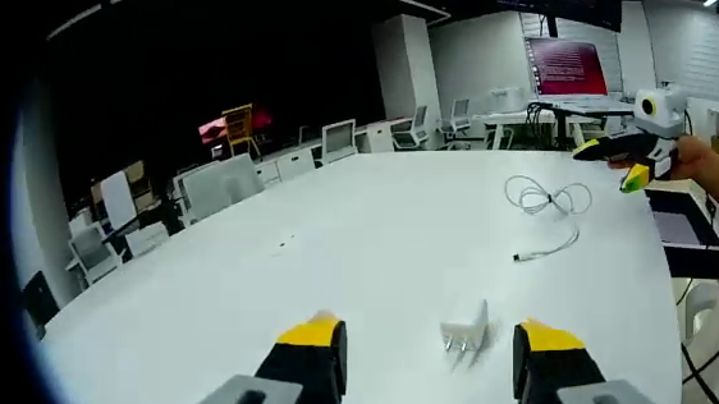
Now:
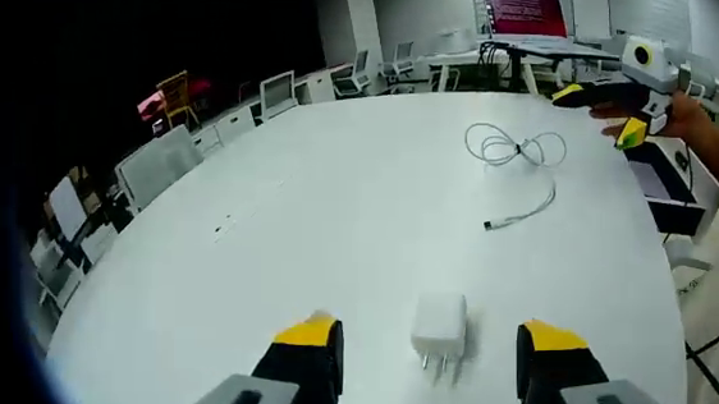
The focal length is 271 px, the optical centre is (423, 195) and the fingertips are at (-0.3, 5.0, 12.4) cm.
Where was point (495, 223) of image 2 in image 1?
[523, 256]
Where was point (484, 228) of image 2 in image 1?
[513, 260]
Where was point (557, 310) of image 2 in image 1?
[565, 323]
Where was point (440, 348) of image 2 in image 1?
[462, 334]
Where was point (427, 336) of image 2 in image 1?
[453, 323]
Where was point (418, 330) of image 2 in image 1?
[446, 320]
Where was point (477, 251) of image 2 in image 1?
[505, 277]
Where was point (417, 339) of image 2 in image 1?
[445, 326]
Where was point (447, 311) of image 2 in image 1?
[470, 307]
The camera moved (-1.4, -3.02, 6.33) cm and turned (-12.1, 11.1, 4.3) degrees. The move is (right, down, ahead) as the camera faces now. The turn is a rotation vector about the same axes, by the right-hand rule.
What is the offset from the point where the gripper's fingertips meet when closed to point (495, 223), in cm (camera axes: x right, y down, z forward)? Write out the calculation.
Same point in image 1: (523, 256)
Lens distortion: too large to triangulate
Depth ≈ 28.6 cm
Right of the camera ≈ 7.8 cm
Down from the camera ≈ 3.0 cm
From the fingertips = (right, down, depth) − fingertips = (7.8, 3.0, 28.6) − (-0.3, 5.0, 12.4) = (8.1, -2.0, 16.2) cm
Is that point where the fingertips would close? no
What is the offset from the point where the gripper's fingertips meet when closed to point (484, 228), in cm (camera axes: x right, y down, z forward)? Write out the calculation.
Same point in image 1: (513, 260)
Lens distortion: too large to triangulate
Depth ≈ 28.4 cm
Right of the camera ≈ 6.5 cm
Down from the camera ≈ 3.6 cm
From the fingertips = (right, down, depth) − fingertips = (6.5, 3.6, 28.4) − (-0.3, 5.0, 12.4) = (6.8, -1.4, 16.0) cm
Is that point where the fingertips would close? no
